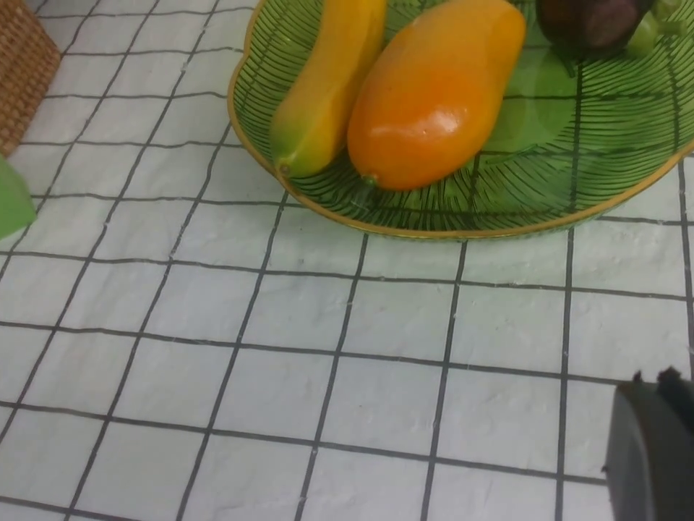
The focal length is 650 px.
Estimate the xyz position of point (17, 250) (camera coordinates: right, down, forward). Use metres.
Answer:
(-0.175, -0.005, 0.367)

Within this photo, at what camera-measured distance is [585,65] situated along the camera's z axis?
0.35 metres

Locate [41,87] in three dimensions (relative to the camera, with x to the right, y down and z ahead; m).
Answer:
(-0.193, -0.110, 0.438)

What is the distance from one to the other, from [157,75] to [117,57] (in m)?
0.04

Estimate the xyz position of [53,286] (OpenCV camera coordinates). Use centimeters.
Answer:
(-14.7, 1.4, 34.6)

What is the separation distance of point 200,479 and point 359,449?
6.6cm

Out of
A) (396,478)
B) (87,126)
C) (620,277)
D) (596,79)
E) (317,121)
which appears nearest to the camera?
(396,478)

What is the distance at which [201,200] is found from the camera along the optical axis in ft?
1.17

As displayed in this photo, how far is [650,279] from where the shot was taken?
26.9 cm

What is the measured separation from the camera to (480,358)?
0.27 metres

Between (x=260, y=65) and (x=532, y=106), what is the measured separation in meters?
0.15

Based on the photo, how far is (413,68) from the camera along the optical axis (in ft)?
0.98

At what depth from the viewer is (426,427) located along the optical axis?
0.842ft

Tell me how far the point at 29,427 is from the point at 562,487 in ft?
0.75

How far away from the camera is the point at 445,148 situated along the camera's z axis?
0.967 feet

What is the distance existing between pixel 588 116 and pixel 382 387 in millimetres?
175

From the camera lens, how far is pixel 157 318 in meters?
0.32

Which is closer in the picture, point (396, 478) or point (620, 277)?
point (396, 478)

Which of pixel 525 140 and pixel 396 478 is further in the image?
pixel 525 140

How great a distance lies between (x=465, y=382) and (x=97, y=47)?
34.9 centimetres

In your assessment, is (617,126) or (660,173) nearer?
(660,173)

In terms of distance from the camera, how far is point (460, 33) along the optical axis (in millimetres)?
310

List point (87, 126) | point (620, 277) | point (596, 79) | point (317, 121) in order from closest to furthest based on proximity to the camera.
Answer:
point (620, 277) → point (317, 121) → point (596, 79) → point (87, 126)
